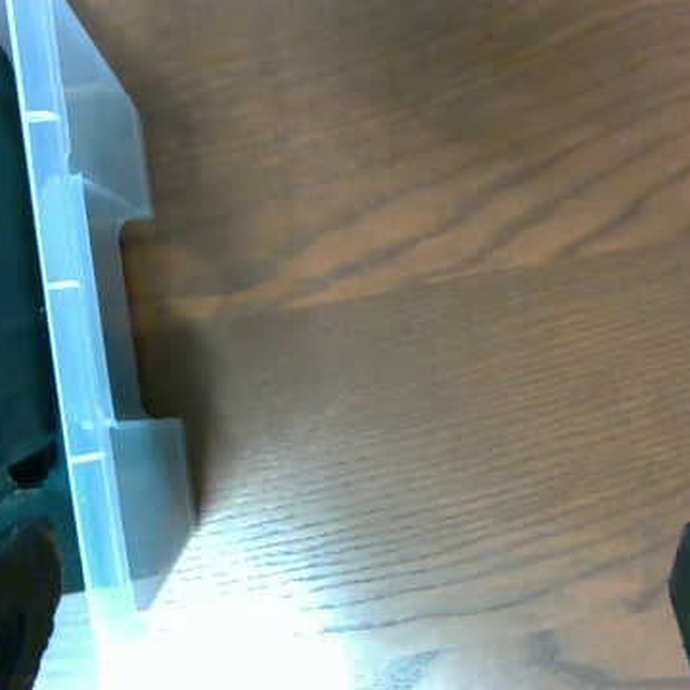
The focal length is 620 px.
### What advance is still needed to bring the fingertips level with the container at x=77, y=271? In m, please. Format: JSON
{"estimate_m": 0.106}

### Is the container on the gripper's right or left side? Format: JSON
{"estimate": "left"}

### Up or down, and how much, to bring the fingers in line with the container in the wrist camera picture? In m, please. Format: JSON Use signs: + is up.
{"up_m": 0.013}

